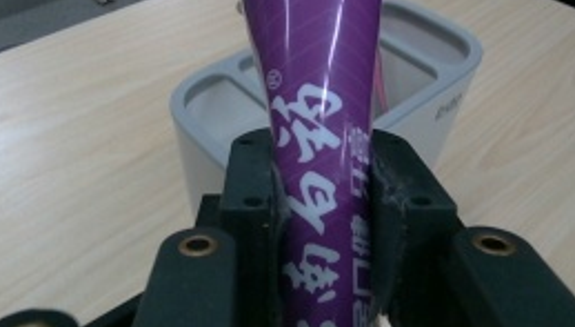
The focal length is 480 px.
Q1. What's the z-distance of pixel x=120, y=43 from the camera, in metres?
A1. The camera is 0.419 m from pixel x=120, y=43.

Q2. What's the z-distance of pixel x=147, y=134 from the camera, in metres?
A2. The camera is 0.344 m from pixel x=147, y=134.

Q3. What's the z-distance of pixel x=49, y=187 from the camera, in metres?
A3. The camera is 0.305 m from pixel x=49, y=187.

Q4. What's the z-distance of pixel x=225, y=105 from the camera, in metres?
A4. The camera is 0.217 m from pixel x=225, y=105.

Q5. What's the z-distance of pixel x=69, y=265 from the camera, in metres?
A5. The camera is 0.270 m from pixel x=69, y=265.

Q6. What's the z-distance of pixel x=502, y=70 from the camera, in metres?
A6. The camera is 0.415 m from pixel x=502, y=70.

